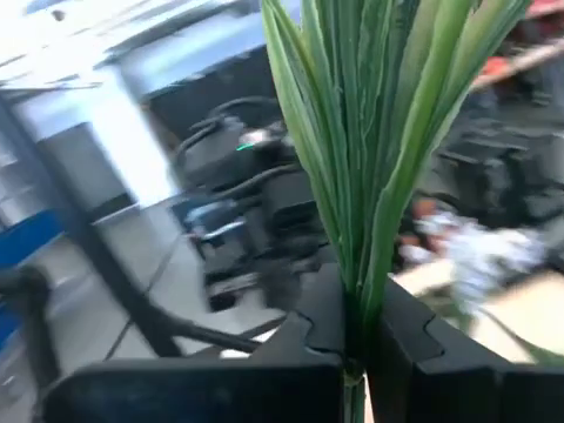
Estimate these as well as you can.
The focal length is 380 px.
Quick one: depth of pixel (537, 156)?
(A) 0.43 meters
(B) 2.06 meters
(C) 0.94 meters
B

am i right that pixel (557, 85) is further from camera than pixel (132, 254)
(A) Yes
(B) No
B

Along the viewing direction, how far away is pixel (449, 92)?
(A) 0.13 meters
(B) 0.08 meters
B

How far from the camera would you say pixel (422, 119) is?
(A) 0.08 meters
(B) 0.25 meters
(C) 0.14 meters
A

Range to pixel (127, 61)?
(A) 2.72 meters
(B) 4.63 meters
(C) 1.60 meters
B

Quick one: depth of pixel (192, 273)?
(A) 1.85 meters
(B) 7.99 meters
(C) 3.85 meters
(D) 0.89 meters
C

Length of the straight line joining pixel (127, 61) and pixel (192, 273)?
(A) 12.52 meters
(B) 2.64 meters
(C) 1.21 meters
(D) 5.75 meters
B

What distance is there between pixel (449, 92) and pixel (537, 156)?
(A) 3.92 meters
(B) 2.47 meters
B

